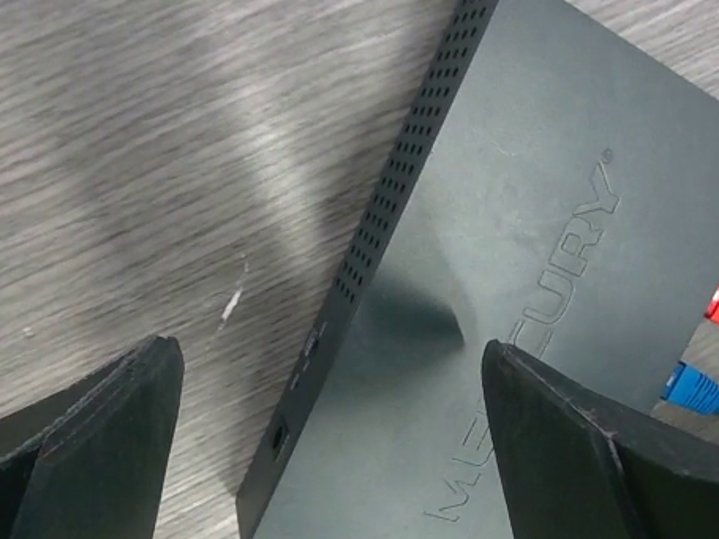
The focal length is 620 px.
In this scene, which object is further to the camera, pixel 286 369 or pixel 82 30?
pixel 286 369

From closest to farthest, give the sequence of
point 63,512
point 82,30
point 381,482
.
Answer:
point 63,512, point 82,30, point 381,482

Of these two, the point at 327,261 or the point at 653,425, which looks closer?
the point at 653,425

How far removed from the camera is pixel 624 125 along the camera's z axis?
0.158 m

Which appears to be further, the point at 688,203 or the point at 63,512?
the point at 688,203

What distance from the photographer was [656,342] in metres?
0.177

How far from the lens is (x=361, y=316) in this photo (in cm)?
15.1

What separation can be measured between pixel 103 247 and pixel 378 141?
3.01 inches

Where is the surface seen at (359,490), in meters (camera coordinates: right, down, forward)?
(0.000, 0.059, 0.163)

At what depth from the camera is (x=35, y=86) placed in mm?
142

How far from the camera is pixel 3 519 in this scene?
0.069m

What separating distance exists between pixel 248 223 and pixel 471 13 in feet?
0.251

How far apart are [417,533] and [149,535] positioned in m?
0.079

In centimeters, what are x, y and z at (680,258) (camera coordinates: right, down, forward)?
(8.8, -0.3, 17.2)

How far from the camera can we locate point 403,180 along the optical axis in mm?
153

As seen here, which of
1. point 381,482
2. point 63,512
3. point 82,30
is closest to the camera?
point 63,512

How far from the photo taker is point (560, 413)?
0.098 meters

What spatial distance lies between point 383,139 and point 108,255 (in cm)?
7.8

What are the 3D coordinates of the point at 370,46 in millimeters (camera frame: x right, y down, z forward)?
(3, -57, 161)

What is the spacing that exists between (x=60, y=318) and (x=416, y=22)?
0.119 meters

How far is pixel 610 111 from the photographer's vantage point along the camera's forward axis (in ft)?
0.511

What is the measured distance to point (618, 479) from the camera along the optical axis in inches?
3.11

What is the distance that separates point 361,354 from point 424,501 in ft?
0.160
